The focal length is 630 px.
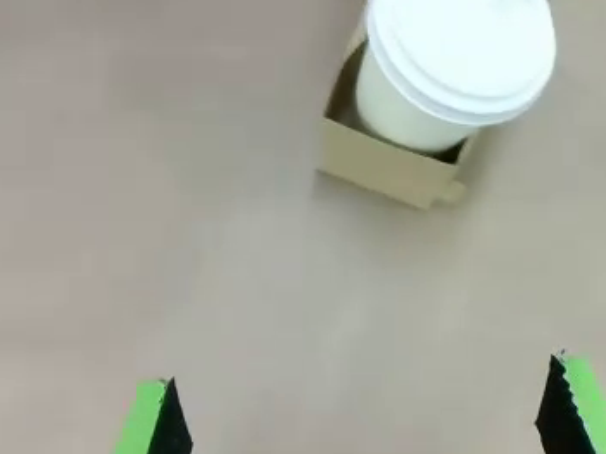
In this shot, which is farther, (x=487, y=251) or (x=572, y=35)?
(x=572, y=35)

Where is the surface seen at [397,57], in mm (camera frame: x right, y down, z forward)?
(42, -75, 268)

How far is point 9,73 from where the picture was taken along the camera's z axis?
46.0 centimetres

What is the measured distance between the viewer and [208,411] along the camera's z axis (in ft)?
1.293

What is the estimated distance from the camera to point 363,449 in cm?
38.6

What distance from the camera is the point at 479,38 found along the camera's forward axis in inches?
10.52

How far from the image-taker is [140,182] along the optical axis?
17.13 inches

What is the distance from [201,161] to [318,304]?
13.1 cm

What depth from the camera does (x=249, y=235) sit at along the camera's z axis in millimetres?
424

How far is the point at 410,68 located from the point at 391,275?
181 millimetres

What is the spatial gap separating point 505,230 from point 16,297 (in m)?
0.349

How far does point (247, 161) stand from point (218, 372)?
0.147m

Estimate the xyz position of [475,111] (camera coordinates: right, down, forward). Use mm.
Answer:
(77, -52, 269)

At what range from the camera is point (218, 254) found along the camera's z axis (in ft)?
1.381

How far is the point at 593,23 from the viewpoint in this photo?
18.35 inches
